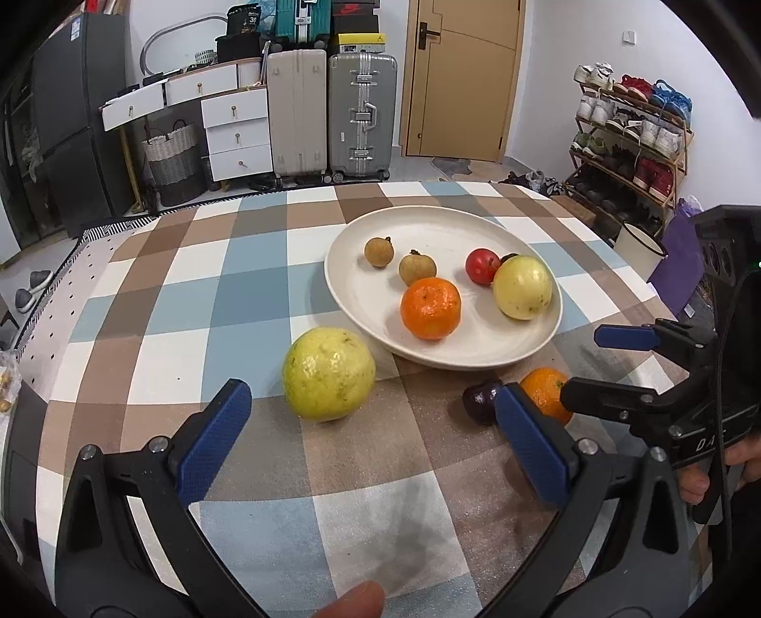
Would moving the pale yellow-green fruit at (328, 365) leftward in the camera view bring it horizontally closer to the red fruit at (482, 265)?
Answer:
no
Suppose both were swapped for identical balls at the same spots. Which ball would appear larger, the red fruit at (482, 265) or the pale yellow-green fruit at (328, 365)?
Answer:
the pale yellow-green fruit
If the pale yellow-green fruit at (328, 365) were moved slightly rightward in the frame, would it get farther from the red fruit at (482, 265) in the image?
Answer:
no
